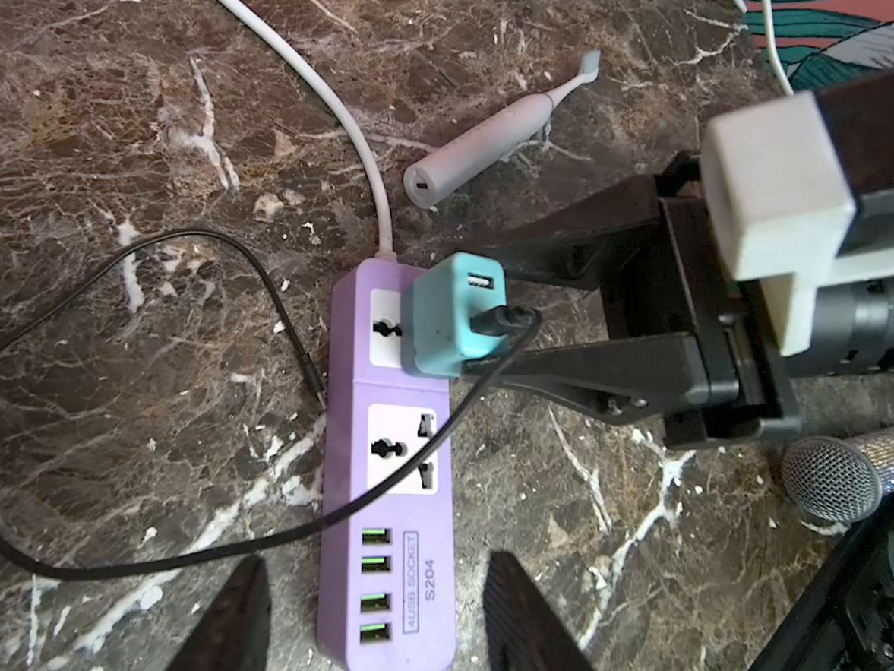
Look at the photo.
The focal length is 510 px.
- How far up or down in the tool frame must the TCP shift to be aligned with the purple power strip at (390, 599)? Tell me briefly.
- Go 10.3 cm down.
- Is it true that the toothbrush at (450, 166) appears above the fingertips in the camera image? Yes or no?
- Yes.
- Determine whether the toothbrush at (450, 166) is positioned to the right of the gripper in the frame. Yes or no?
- Yes
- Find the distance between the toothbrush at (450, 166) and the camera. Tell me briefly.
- I'd estimate 28.9 cm.
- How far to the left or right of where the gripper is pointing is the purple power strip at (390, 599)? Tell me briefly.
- Looks like 0.6 cm to the right.
